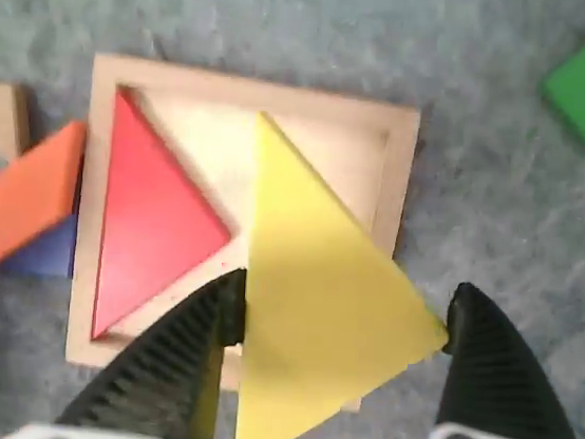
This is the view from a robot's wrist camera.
Input: I need the actual distance from the red triangle seen at <149, 221> to point <341, 147>, not the on-screen one. Give it in inches. Round it.
Output: ~3 inches
Input: In this photo, does point <56, 355> lie less than 20 inches from the point the shot was taken from?
Output: yes
Input: So how far away from us is the tray seen at <400, 165> in this picture in inches? Round it.
Output: ~7 inches
